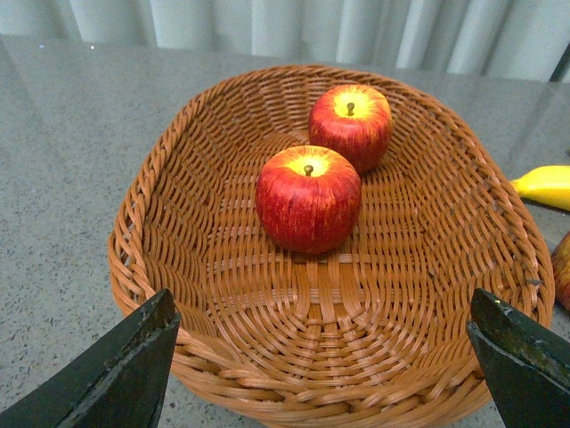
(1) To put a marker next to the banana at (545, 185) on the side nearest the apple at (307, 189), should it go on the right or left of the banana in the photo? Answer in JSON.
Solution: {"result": "left"}
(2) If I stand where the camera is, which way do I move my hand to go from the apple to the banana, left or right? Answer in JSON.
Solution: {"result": "right"}
